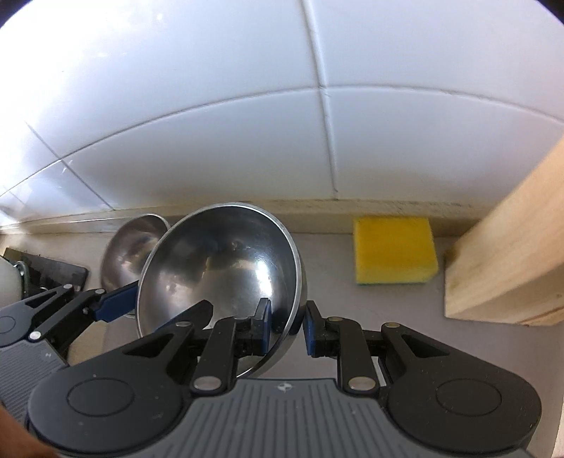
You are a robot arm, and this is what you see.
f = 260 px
Determine whether the small bowl seen at (x=130, y=246) is located at a distance greater than 20 centimeters from the camera. (Y/N)
=> Y
Can you estimate how far the point at (x=232, y=70) is from the small bowl seen at (x=130, y=246) in cm?
=> 23.3
Distance of the point at (x=417, y=69) relative to the point at (x=407, y=365) in cm?
=> 17.1
